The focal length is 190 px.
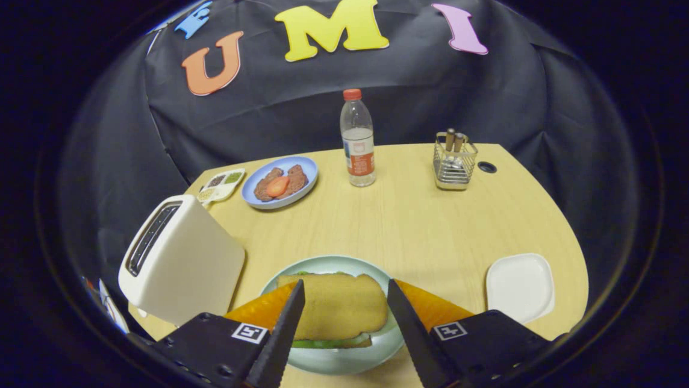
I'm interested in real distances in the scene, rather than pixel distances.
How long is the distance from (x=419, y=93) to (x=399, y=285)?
70.0 centimetres

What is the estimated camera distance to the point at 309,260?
0.902 feet

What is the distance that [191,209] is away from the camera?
7.88 inches

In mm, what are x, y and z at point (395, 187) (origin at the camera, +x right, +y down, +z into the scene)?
(116, -18, 430)

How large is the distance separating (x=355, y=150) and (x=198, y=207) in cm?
30.7

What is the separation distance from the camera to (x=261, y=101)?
599mm

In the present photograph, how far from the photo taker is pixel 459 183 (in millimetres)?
372

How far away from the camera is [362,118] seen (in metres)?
0.338

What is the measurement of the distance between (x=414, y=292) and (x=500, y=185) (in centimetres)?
43.4

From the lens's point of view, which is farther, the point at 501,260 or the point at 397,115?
the point at 397,115

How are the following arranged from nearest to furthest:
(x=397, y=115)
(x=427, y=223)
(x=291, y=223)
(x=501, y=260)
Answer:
(x=501, y=260)
(x=427, y=223)
(x=291, y=223)
(x=397, y=115)

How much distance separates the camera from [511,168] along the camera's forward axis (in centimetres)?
39.9

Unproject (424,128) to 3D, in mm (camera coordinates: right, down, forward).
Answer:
(307, -291, 663)

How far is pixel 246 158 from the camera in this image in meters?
0.746

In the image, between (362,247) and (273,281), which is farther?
(362,247)

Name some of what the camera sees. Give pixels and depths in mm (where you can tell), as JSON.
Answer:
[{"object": "white square tray", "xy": [520, 287]}, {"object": "blue plate", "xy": [282, 184], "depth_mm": 460}, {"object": "white toaster", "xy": [182, 258]}, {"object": "wooden table", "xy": [413, 231], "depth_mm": 318}, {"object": "pale green plate", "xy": [341, 359]}, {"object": "water bottle", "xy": [357, 140]}]

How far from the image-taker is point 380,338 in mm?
170
